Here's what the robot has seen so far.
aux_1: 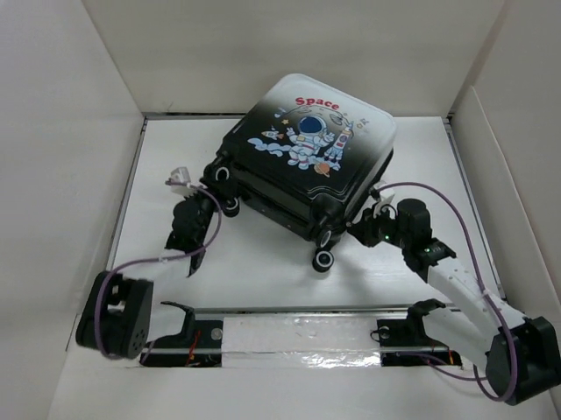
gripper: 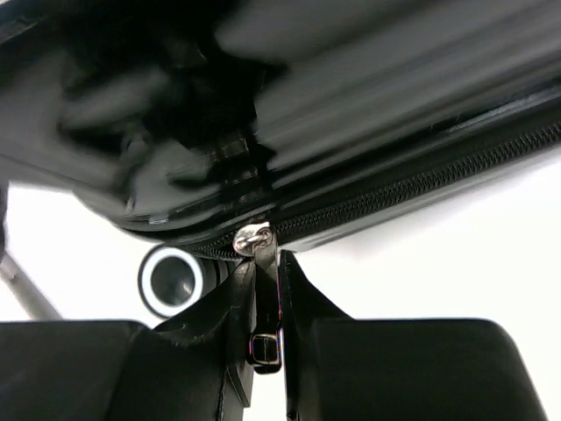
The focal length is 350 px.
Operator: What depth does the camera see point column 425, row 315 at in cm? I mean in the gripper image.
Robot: 22 cm
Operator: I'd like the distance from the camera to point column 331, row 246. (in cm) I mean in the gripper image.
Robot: 25 cm
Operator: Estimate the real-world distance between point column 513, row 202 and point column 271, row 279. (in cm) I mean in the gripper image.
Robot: 19 cm
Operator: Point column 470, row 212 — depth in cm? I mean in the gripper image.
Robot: 23 cm
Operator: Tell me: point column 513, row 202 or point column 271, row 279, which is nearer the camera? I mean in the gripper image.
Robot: point column 271, row 279
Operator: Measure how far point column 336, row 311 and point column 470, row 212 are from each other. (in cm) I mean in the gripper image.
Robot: 18 cm
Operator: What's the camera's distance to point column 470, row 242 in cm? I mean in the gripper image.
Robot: 22 cm
